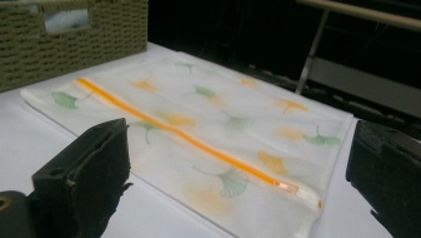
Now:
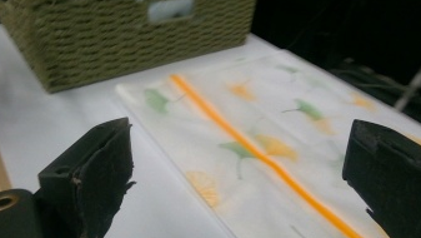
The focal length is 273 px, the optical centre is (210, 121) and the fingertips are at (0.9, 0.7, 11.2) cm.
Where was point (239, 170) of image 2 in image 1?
[146, 138]
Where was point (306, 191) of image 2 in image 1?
[204, 144]
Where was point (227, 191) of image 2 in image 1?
[137, 152]
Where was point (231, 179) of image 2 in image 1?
[141, 144]
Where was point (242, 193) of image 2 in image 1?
[151, 152]
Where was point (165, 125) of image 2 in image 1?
[76, 117]
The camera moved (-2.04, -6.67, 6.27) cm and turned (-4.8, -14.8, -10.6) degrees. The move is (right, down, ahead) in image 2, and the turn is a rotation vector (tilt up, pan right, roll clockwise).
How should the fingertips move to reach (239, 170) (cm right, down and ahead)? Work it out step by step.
In image 1: (146, 138)
Lens distortion: small
Corrected for the turn = (146, 138) rotated by (4.8, 14.8, 10.6) degrees = (217, 110)
Shift in y = 110 - 170 = -60 px
Pixels from centre = 110 - 121 = -11 px
Depth = (focal length * move down - pixels from centre * move ahead) / shift = (273 * (-6.67) - (-11) * 6.27) / (-60) = (-1820.91 - (-68.97)) / (-60) = -1751.94 / (-60) = 29.2 cm
Right of the camera = (x - centre x) * depth / focal length = (239 - 210) * 29.2 / 273 = 3.1 cm
Down from the camera = (y - centre y) * depth / focal length = (170 - 121) * 29.2 / 273 = 5.2 cm
From the fingertips = (right, down, depth) - fingertips = (3.1, 5.2, 29.2) - (0.9, 0.7, 11.2) = (2.2, 4.5, 18.0) cm
If I closed now, would that point be between the fingertips? no
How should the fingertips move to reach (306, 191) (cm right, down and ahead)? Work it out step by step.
In image 1: (204, 144)
Lens distortion: small
Corrected for the turn = (204, 144) rotated by (4.8, 14.8, 10.6) degrees = (273, 127)
Shift in y = 127 - 191 = -64 px
Pixels from centre = 127 - 121 = 6 px
Depth = (focal length * move down - pixels from centre * move ahead) / shift = (273 * (-6.67) - 6 * 6.27) / (-64) = (-1820.91 - 37.62) / (-64) = -1858.53 / (-64) = 29.0 cm
Right of the camera = (x - centre x) * depth / focal length = (306 - 210) * 29.0 / 273 = 10.2 cm
Down from the camera = (y - centre y) * depth / focal length = (191 - 121) * 29.0 / 273 = 7.4 cm
From the fingertips = (right, down, depth) - fingertips = (10.2, 7.4, 29.0) - (0.9, 0.7, 11.2) = (9.3, 6.7, 17.8) cm
If I closed now, would that point be between the fingertips? no
